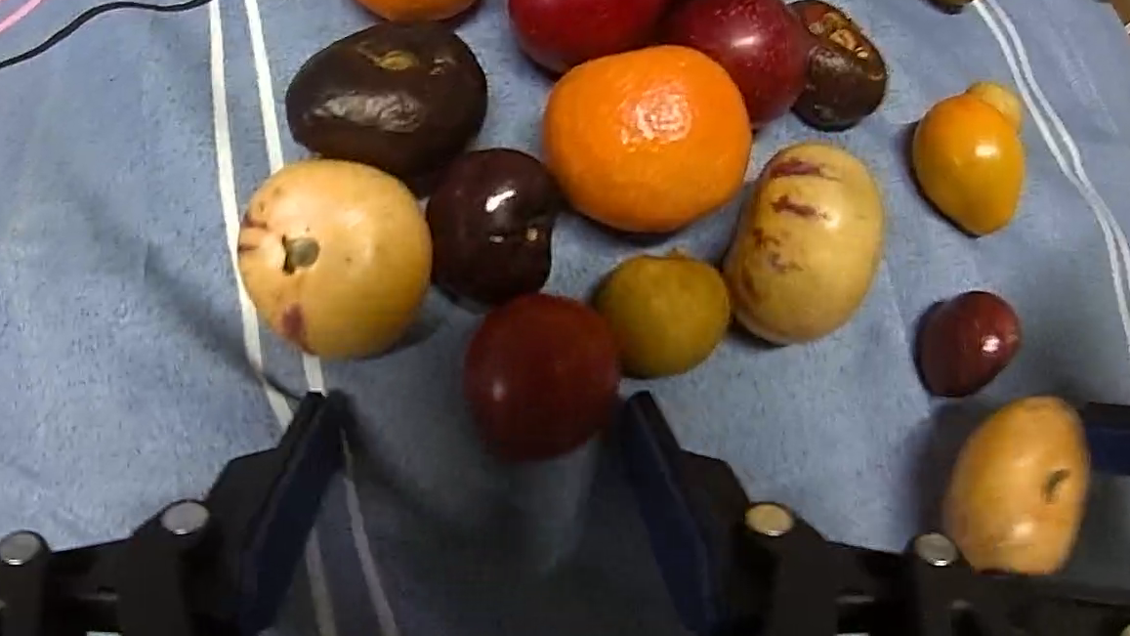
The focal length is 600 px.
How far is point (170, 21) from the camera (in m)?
0.156
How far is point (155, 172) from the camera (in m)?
0.140
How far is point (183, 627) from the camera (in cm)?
5.4
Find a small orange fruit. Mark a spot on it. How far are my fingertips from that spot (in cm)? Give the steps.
Where the fingertips would meet: pixel (475, 403), depth ≈ 13.1 cm
Small orange fruit: pixel (643, 132), depth ≈ 11.2 cm
Forward = object depth − fingertip depth = 11.2 − 13.1 = -1.9 cm
Right of the fingertips ≈ 3.3 cm
Down from the fingertips ≈ -5.7 cm
Straight-line distance = √(forward² + right² + down²) = √((-1.9)² + 3.3² + (-5.7)²) = 6.9 cm
